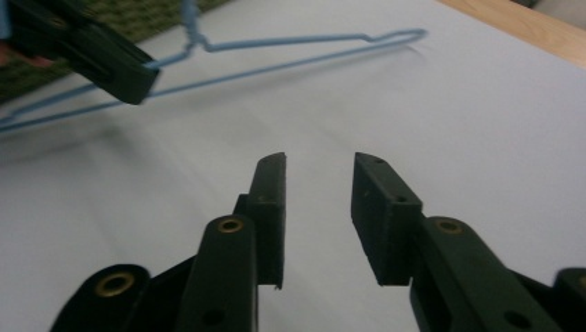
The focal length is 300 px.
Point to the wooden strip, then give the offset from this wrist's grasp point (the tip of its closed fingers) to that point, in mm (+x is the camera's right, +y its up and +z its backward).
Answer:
(518,26), offset (242, 160, -217)

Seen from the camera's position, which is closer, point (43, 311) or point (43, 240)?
point (43, 311)

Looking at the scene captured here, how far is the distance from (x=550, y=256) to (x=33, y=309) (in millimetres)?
317

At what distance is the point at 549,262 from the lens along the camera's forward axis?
0.184m

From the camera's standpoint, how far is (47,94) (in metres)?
0.274

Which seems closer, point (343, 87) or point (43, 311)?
point (43, 311)

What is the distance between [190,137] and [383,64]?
188 millimetres

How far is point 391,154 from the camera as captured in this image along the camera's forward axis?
0.229 meters

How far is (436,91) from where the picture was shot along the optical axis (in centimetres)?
26.2

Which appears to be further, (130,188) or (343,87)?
(343,87)

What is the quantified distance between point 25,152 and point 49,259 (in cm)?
10.2

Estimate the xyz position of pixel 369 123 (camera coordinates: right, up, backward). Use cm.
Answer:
(6.3, 3.4, -24.6)

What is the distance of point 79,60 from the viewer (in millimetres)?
156

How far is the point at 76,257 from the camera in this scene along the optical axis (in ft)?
0.640

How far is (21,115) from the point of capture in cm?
26.2

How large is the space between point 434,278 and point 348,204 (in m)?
0.147

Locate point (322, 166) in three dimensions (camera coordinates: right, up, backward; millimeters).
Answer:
(23, -1, -226)

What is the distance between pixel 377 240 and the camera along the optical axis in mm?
80

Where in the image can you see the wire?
[290,40]
